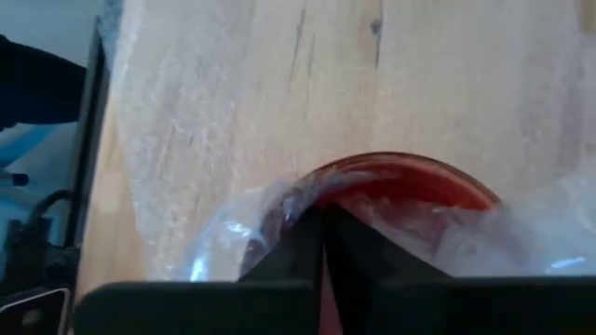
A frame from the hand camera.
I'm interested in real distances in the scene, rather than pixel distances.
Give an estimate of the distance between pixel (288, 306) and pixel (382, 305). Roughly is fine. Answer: It comes to 28 mm.
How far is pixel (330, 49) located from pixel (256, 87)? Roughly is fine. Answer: About 56 mm.
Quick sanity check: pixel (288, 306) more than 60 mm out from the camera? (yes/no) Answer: No
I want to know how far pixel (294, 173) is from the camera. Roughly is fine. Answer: About 198 mm.
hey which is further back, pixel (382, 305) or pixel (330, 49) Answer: That's pixel (330, 49).
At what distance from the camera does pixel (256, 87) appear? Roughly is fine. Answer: The camera is 206 mm from pixel (256, 87).
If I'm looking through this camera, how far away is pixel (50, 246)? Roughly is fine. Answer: I'd estimate 192 mm.
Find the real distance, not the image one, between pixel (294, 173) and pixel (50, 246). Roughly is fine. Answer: Close to 164 mm.
